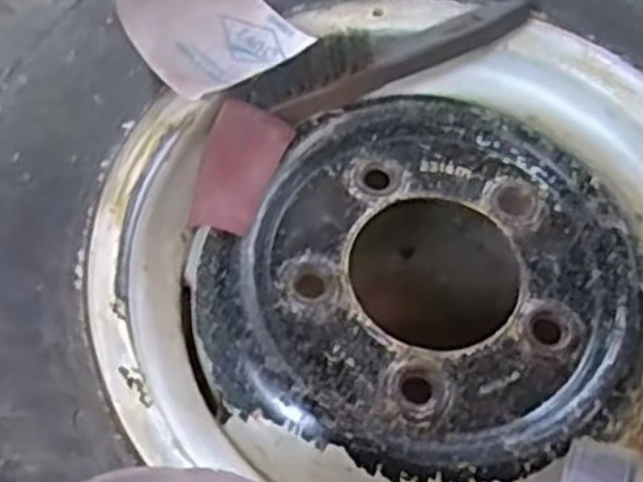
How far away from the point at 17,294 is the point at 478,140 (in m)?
0.334

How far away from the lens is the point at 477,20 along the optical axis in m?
0.644

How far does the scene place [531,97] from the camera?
67.6 cm

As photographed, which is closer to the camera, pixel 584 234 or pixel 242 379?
pixel 242 379

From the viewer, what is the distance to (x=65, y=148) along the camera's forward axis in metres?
0.560

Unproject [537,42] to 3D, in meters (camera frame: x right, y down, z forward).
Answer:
(0.165, -0.151, 0.664)

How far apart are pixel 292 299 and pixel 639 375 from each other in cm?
22.4

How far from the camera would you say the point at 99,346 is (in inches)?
20.33

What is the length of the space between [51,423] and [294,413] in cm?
13.8

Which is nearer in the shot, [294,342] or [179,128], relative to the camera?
[294,342]

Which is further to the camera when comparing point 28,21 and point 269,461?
point 28,21

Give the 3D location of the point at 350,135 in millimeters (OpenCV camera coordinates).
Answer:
(21, -76, 622)

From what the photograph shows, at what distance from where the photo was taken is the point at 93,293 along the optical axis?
533 millimetres

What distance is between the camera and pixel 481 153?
0.633m

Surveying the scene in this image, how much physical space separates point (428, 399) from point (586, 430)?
3.74 inches

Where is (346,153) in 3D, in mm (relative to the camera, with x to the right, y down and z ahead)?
(18, -62, 621)

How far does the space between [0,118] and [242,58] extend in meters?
0.171

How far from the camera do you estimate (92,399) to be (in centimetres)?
49.1

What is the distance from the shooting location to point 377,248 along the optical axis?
0.754 m

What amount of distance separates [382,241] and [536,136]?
187 millimetres

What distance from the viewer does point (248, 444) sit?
53.2cm
